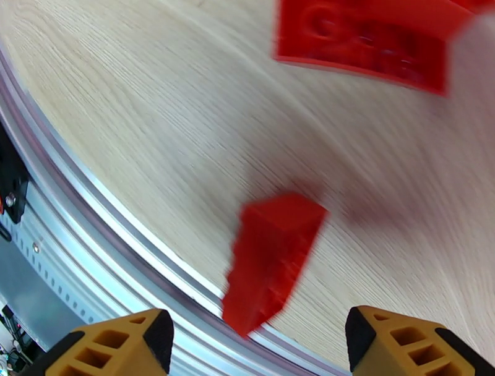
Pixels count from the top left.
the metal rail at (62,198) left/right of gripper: left
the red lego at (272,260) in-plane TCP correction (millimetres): right 3, up 23
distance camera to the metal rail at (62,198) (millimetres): 140
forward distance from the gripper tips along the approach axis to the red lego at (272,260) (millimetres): 12
